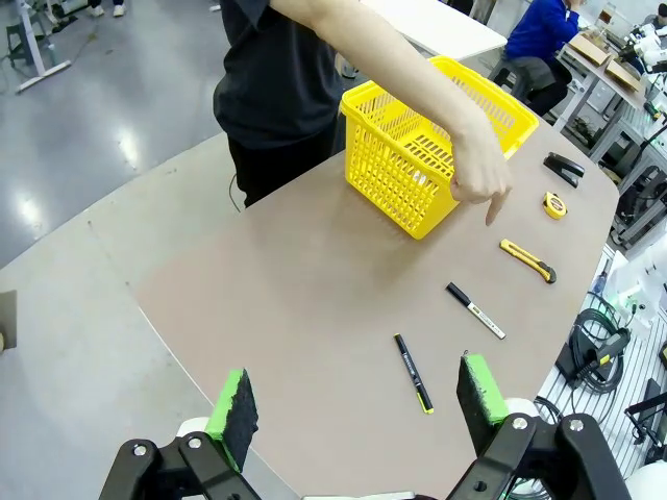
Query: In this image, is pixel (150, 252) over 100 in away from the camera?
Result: No
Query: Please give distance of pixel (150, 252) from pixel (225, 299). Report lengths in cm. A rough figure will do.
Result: 117
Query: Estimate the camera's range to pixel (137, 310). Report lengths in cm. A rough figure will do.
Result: 140
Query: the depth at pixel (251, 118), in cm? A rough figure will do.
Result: 79
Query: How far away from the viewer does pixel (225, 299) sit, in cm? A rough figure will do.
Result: 56
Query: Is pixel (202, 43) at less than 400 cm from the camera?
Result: Yes
